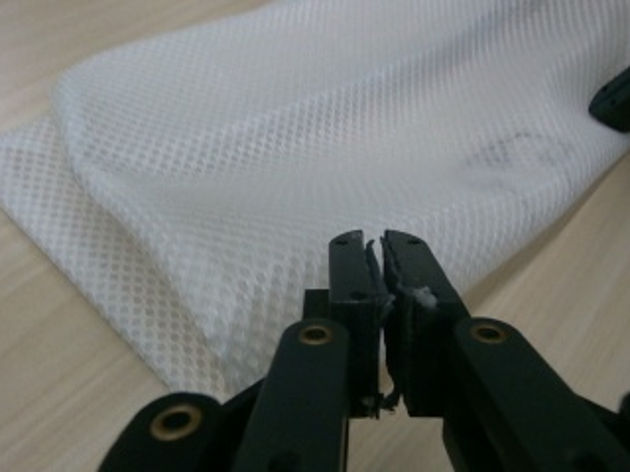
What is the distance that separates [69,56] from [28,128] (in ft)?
0.174

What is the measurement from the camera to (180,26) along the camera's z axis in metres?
0.244

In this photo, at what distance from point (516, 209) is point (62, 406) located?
0.569ft

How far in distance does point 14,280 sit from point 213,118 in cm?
9.9

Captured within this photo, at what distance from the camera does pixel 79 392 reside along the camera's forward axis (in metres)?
0.140

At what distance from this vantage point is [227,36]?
0.740 feet

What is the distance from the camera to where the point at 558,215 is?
17.9 cm

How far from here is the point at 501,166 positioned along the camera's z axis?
0.184 metres

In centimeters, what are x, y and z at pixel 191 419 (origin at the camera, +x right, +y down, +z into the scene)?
(-1.6, 2.5, 5.8)

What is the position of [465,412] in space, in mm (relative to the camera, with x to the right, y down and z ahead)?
(24, 28, 67)

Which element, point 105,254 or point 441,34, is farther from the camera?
point 441,34

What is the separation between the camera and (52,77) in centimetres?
21.5

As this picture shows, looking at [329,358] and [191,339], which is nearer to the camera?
[329,358]

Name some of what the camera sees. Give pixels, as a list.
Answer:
- mesh bag (337, 126)

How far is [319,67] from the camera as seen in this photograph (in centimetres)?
21.7

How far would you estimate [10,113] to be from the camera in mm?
201

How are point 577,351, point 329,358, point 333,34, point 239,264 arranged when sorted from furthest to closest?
point 333,34
point 577,351
point 239,264
point 329,358

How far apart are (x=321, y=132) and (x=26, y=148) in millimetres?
127
